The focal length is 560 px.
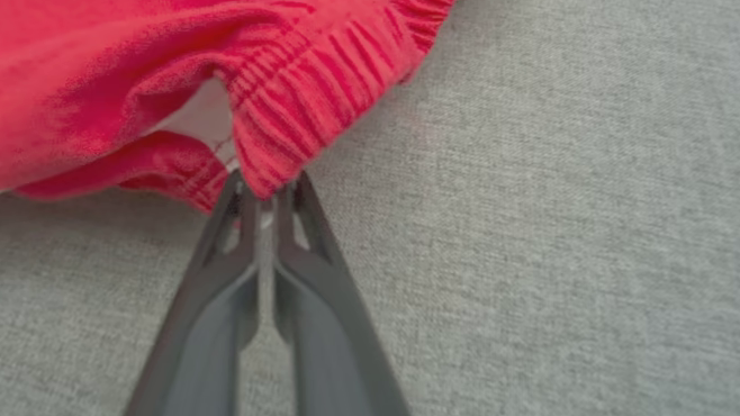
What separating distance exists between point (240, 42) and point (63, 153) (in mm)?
47

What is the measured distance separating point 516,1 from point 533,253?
0.10 metres

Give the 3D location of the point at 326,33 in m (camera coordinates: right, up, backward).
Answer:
(-0.008, 0.033, -0.104)

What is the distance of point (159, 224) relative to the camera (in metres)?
0.14

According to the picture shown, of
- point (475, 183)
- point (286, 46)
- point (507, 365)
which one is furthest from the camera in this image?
point (475, 183)

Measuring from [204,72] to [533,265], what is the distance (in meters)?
0.09

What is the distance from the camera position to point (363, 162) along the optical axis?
0.511 ft

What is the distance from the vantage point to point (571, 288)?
0.480 ft

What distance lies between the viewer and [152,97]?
108 mm

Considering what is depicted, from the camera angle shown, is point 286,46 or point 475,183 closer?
point 286,46

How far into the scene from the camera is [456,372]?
0.433 feet

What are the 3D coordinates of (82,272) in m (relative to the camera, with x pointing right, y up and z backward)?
(-0.070, -0.017, -0.128)

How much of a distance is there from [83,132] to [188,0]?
3.8 cm

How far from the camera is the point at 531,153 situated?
0.17 m

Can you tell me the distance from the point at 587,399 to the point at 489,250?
36 mm

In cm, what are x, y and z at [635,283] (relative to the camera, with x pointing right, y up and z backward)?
(6.1, -1.7, -14.9)

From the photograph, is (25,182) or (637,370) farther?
(637,370)

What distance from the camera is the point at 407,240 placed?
14.6 cm

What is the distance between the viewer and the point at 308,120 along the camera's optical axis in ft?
0.33

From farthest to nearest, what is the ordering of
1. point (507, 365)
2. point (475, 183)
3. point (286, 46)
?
point (475, 183), point (507, 365), point (286, 46)

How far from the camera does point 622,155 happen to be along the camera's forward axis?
171 mm

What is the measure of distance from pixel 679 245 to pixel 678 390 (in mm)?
37
